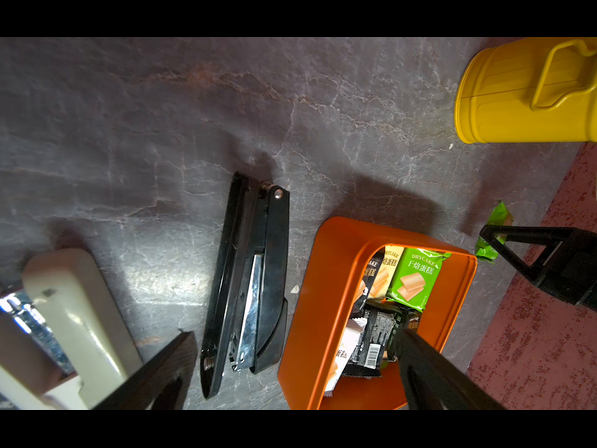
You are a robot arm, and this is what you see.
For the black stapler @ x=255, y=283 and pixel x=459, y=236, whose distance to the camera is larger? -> pixel x=459, y=236
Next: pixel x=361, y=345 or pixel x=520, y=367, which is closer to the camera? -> pixel x=361, y=345
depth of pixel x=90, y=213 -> about 11.6 cm
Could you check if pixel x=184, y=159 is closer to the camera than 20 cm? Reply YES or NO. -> YES
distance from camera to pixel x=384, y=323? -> about 23.0 cm
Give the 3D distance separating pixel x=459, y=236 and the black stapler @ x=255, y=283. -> about 32.8 cm
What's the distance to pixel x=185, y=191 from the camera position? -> about 13.5 cm
